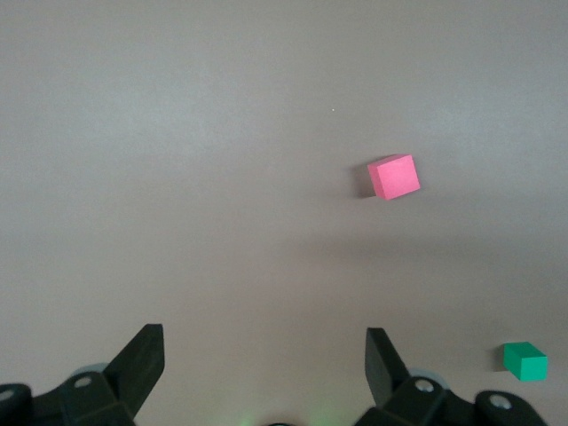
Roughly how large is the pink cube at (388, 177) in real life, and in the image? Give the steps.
Real size ~ 7.0 cm
Endpoints: (373, 182), (415, 170)
Size in the image = sqrt((415 - 373)**2 + (182 - 170)**2) = 44 px
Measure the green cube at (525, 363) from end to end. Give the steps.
Real size ~ 7.4 cm
Endpoints: (525, 342), (525, 381)
Size in the image = 381 - 342 = 39 px
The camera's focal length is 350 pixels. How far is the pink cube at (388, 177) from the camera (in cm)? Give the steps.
Depth = focal length * real size / size in the image = 350 * 7.0 / 44 = 55.7 cm
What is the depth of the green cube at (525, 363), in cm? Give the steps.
Depth = focal length * real size / size in the image = 350 * 7.4 / 39 = 66.4 cm
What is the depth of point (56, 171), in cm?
60.5
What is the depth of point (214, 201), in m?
0.622
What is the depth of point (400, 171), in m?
0.559
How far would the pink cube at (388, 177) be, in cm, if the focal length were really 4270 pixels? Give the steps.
Depth = focal length * real size / size in the image = 4270 * 7.0 / 44 = 679.3 cm
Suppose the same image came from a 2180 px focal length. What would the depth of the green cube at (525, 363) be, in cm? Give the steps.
Depth = focal length * real size / size in the image = 2180 * 7.4 / 39 = 413.6 cm
